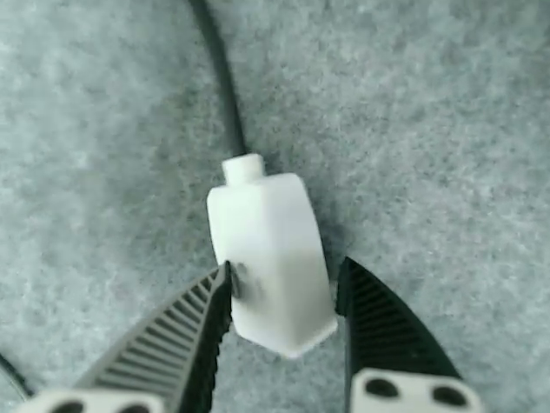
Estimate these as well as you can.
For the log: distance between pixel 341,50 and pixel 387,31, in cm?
1.3 centimeters
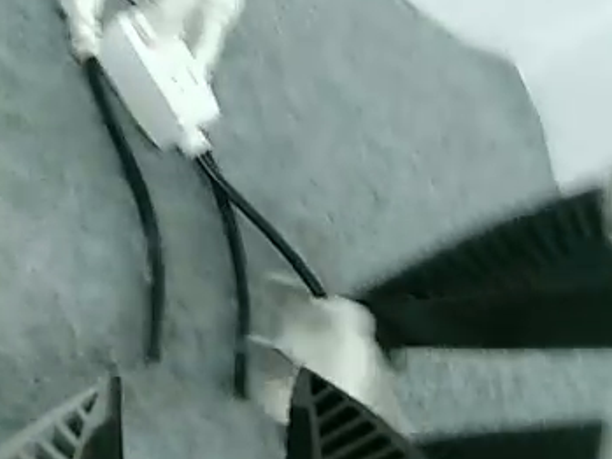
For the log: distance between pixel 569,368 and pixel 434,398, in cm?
12.3 centimeters
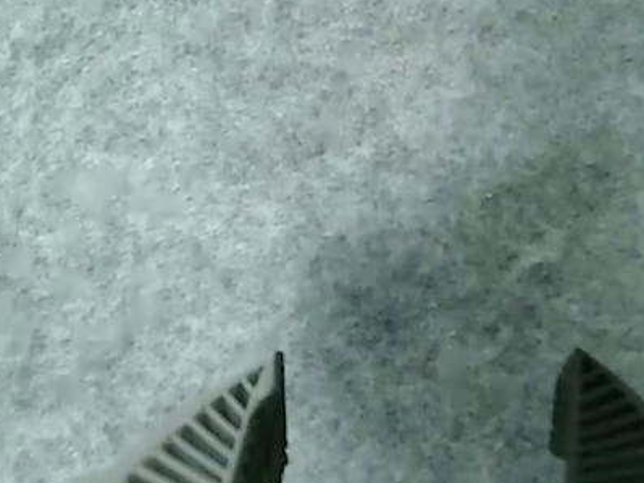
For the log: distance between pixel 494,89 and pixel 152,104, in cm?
6.6 centimeters
